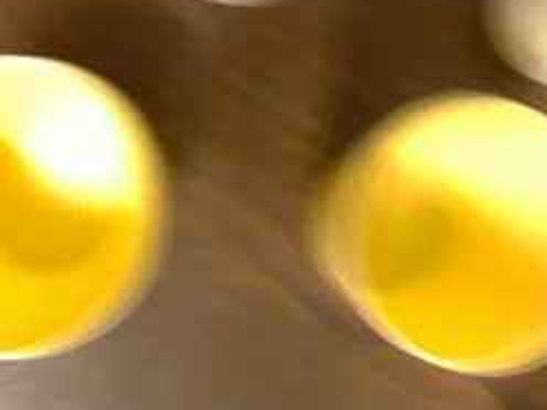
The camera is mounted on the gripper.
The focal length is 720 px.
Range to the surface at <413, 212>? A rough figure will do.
The camera is 28 cm from the surface at <413, 212>.
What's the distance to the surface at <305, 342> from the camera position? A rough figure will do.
Depth: 28 cm.
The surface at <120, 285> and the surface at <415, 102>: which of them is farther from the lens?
The surface at <415, 102> is more distant.
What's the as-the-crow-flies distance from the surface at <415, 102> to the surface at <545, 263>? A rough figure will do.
Estimated: 9 cm.
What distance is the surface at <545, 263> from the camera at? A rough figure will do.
Roughly 22 cm.
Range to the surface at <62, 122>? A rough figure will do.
It's roughly 22 cm from the lens.
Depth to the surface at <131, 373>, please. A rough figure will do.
Roughly 27 cm from the viewpoint.
